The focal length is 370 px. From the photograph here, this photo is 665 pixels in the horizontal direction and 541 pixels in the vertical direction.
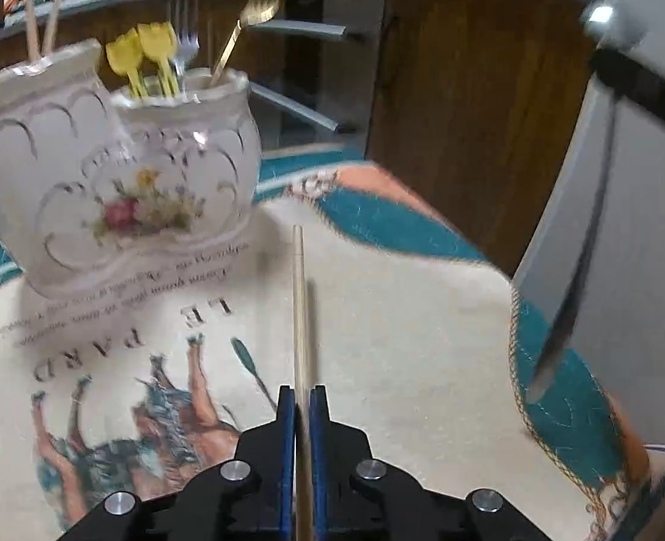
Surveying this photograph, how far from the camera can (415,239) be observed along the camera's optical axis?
254 mm

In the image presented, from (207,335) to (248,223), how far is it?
97 millimetres

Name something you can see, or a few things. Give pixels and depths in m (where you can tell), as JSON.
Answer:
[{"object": "two-pot ceramic utensil holder", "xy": [111, 187], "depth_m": 0.160}, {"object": "single wooden chopstick", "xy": [299, 301]}, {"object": "cloth-covered counter", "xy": [424, 337], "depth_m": 0.186}]

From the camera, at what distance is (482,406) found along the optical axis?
157mm

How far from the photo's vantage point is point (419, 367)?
171mm

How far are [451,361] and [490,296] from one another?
6.3cm

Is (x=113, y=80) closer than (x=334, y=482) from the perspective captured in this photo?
No

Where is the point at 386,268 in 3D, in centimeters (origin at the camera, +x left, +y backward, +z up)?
(-3.3, -22.5, 0.1)

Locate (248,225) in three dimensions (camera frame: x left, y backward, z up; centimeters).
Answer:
(5.6, -24.6, 3.1)

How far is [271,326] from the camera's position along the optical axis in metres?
0.181

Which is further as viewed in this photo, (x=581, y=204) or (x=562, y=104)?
(x=562, y=104)

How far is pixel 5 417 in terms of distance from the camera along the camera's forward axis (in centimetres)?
11.2

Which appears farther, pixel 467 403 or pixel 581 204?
pixel 581 204

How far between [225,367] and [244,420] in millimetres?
29

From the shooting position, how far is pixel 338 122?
795 mm

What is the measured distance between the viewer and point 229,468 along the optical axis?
0.075 m

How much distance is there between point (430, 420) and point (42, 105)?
0.224 m

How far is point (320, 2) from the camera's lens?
0.682 meters
